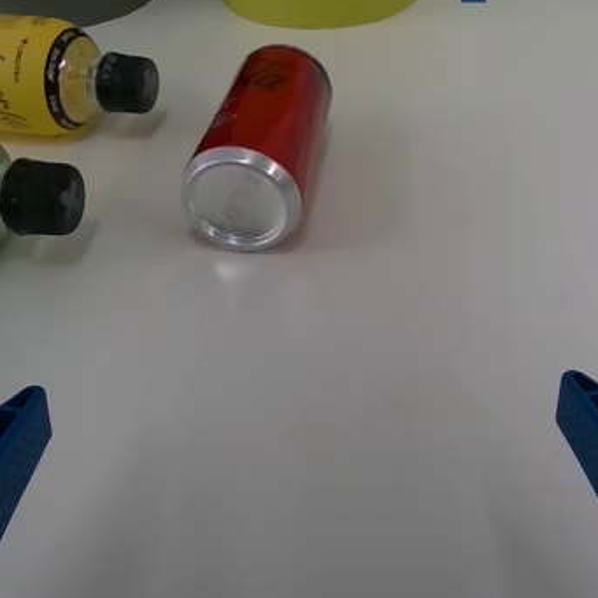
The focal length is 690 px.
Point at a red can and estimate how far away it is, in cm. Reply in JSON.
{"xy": [255, 169], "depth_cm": 27.2}
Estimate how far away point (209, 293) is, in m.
0.282
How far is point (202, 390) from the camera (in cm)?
24.3
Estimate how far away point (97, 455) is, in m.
0.224
